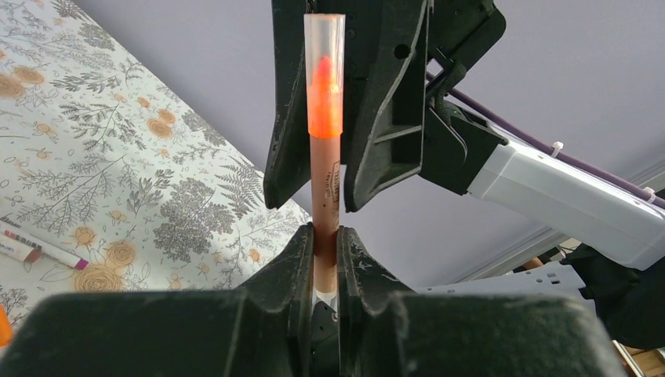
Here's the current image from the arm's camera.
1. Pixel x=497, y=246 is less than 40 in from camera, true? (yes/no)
yes
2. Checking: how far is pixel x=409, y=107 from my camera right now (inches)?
7.1
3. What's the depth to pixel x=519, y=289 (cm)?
35.5
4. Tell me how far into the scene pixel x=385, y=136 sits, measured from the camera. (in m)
0.165
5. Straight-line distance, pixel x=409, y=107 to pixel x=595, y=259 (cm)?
29.6
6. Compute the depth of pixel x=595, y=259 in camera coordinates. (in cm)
33.7
